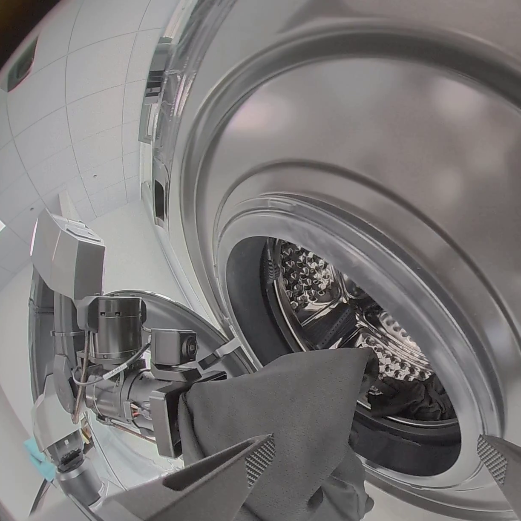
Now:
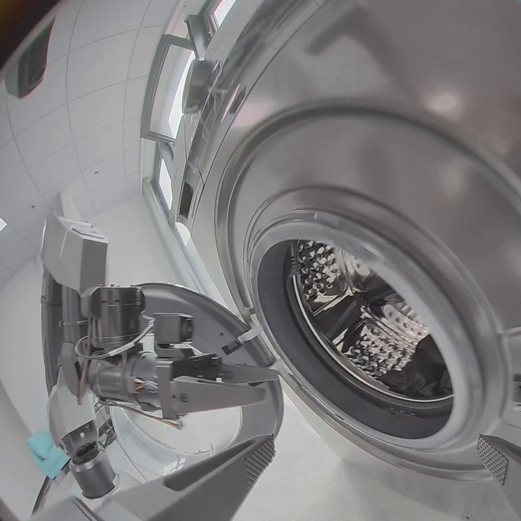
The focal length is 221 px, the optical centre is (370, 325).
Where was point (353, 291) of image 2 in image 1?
[347, 297]
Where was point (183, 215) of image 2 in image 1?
[160, 217]
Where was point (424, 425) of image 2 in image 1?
[427, 455]
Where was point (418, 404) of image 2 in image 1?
[417, 428]
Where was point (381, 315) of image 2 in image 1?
[378, 324]
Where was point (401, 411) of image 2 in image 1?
[397, 436]
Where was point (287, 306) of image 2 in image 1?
[267, 315]
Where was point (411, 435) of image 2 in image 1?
[408, 466]
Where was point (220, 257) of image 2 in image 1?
[194, 259]
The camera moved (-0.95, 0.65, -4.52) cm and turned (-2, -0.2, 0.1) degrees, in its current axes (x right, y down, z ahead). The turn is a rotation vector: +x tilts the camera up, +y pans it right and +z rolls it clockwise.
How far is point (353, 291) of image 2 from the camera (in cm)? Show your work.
Match in image 1: (347, 297)
Lens distortion: small
Corrected for the turn = (347, 297) rotated by (2, 0.2, -0.1) degrees = (348, 289)
Disparity in x = 348 − 353 = -5 px, too small to triangulate
Estimated depth ≈ 59.4 cm
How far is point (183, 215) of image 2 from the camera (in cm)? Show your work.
Match in image 1: (160, 217)
Lens distortion: too large to triangulate
Estimated depth ≈ 27.3 cm
